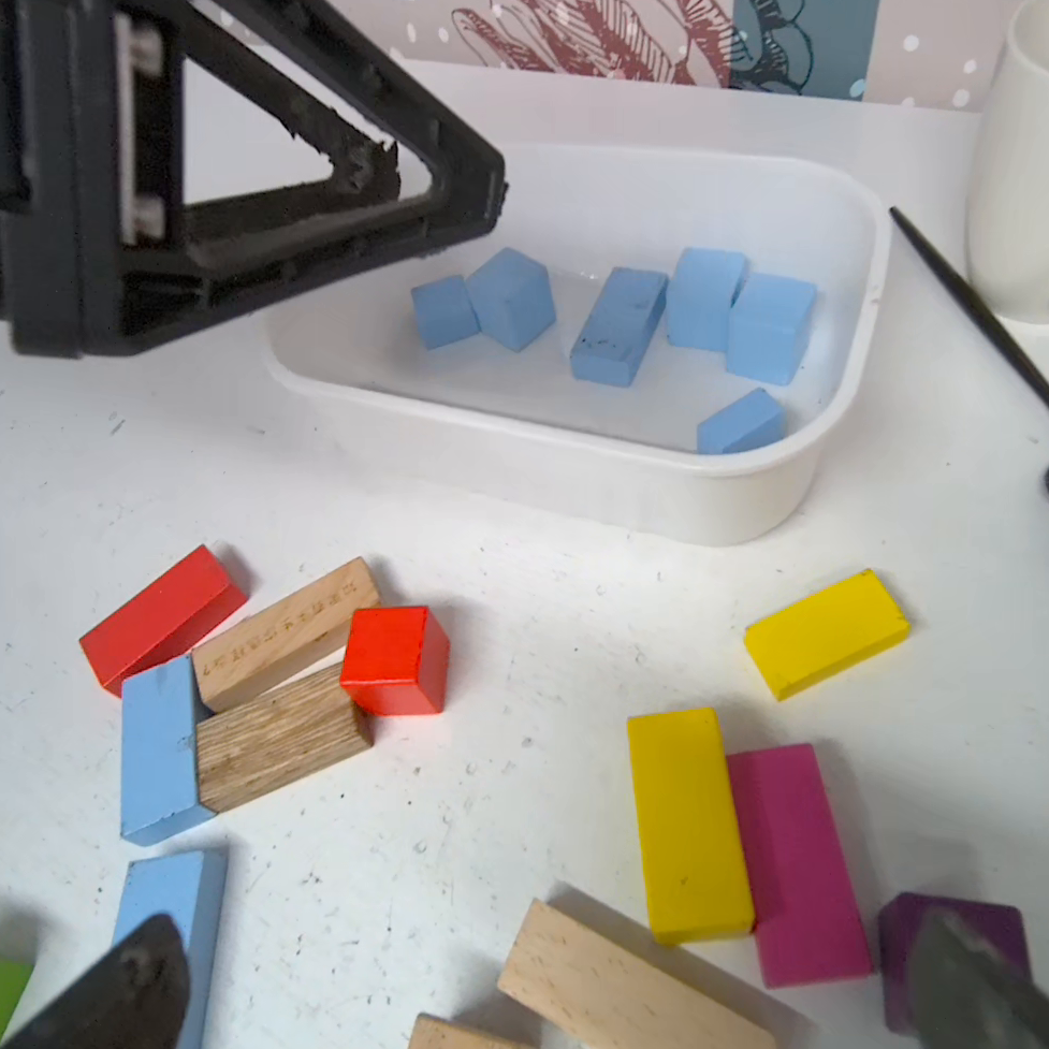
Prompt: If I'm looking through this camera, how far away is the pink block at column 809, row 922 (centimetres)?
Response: approx. 20 cm

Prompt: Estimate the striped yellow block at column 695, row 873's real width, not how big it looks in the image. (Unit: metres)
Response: approx. 0.03 m

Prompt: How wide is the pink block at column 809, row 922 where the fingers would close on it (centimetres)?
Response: approx. 3 cm

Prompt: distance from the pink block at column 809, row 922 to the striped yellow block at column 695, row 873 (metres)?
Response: approx. 0.03 m

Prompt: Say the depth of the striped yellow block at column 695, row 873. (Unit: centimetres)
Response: approx. 20 cm

